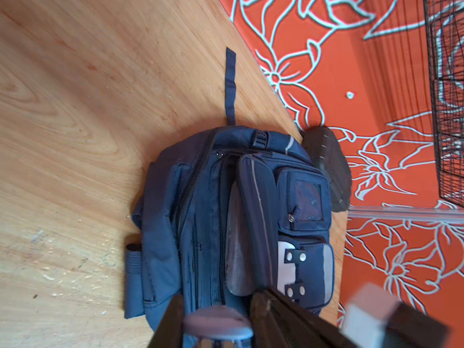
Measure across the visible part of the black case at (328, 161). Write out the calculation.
Physical size ≈ 25.5 cm
Endpoints: (313, 128), (349, 205)
Size in the image = √((349 − 313)² + (205 − 128)²) = 85 px
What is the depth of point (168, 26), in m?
0.325
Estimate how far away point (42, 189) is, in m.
0.214
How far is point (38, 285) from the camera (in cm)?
20.8
